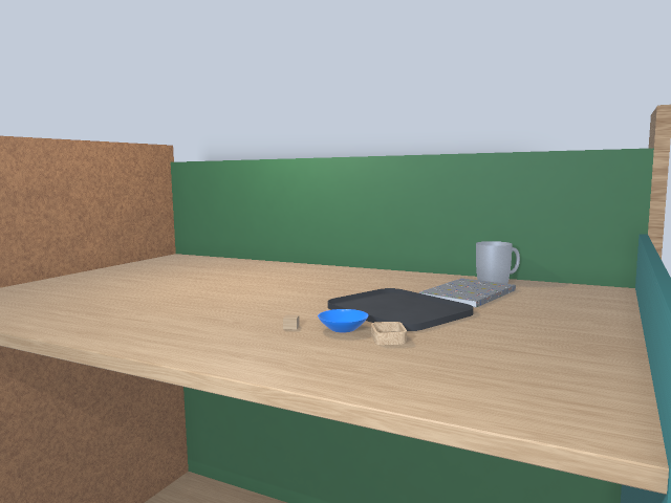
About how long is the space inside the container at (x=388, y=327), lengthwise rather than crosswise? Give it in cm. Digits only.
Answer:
6.7
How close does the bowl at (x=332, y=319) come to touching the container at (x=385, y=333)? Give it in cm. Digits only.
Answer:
1.7
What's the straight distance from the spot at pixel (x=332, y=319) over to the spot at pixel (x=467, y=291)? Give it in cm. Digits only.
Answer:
40.6
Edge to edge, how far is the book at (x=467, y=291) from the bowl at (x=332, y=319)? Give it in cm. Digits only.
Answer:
27.2
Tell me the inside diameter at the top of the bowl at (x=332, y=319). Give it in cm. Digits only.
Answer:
9.9
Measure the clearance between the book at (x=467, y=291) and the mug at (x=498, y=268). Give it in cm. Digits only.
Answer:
1.3
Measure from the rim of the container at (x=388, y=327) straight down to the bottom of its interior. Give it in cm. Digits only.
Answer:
1.9
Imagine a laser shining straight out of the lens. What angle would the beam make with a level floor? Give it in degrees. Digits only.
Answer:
8
